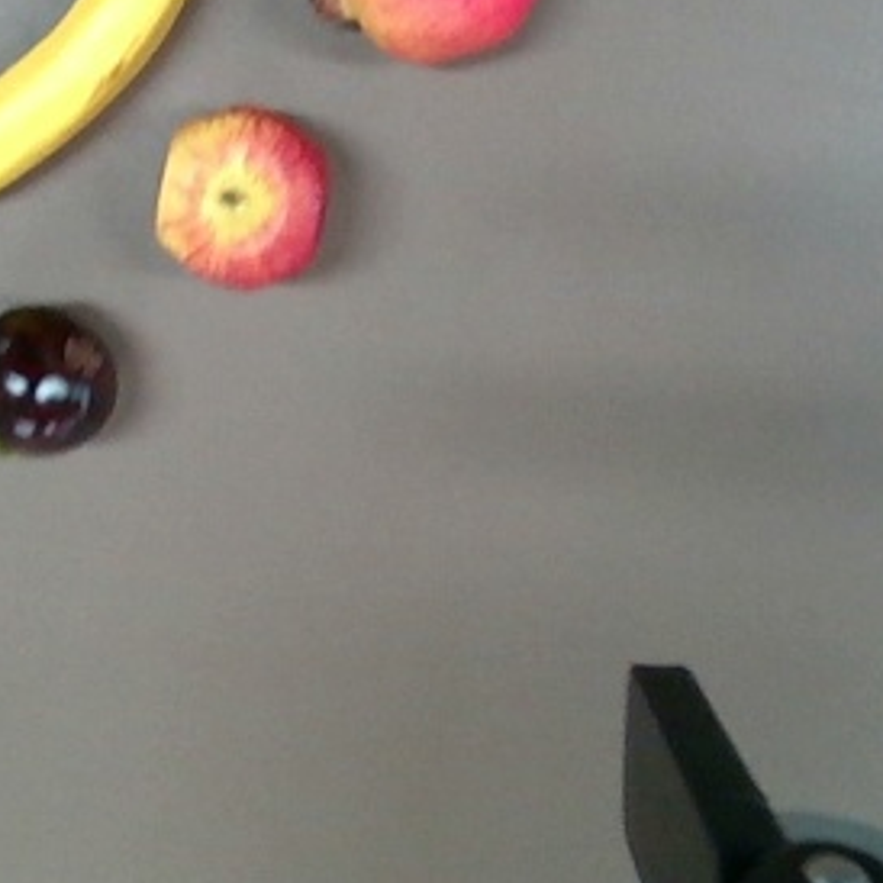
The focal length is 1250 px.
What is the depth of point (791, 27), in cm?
50.8
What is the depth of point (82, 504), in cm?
54.0
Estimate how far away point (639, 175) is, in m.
0.516
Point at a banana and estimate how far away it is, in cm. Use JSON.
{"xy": [20, 117], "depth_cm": 48.4}
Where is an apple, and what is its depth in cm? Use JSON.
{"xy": [243, 178], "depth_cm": 45.7}
